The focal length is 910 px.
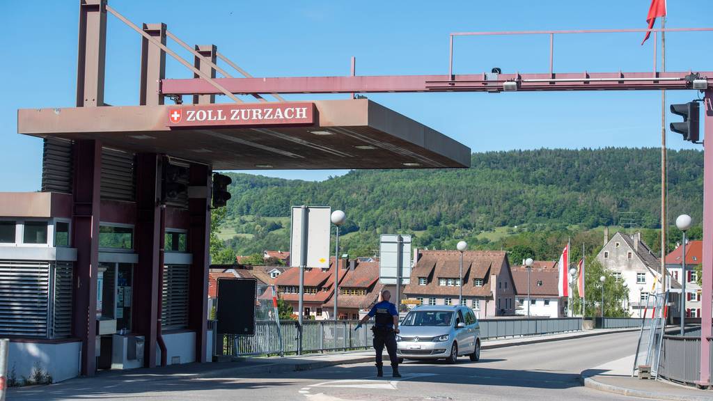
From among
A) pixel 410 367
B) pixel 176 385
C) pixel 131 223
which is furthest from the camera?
pixel 410 367

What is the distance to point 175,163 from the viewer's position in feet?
66.1

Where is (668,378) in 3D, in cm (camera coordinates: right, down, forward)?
(634, 362, 1853)

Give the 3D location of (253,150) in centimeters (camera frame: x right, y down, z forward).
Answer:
(-207, -100, 1838)

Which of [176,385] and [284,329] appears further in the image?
[284,329]

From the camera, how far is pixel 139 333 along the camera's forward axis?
18656 mm

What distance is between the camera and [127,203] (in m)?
18.6

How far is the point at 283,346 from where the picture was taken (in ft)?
80.0

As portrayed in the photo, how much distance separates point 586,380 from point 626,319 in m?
57.5

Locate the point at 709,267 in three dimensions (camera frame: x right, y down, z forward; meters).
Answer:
(6.47, 1.23, 16.67)

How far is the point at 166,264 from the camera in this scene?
1977 centimetres

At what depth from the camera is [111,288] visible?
18.2 metres

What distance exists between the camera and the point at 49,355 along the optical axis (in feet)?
52.2

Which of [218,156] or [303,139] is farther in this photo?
[218,156]

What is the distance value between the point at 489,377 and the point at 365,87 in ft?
22.7

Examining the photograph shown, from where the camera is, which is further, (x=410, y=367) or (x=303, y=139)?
(x=410, y=367)

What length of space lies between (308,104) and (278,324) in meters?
10.7

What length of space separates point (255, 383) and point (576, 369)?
11.2 metres

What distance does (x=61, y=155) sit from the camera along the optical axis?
54.7 ft

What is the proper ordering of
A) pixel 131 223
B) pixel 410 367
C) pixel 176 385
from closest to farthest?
pixel 176 385
pixel 131 223
pixel 410 367

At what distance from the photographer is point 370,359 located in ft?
81.5

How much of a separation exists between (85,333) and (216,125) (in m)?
4.77

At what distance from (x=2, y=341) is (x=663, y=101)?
1386 inches
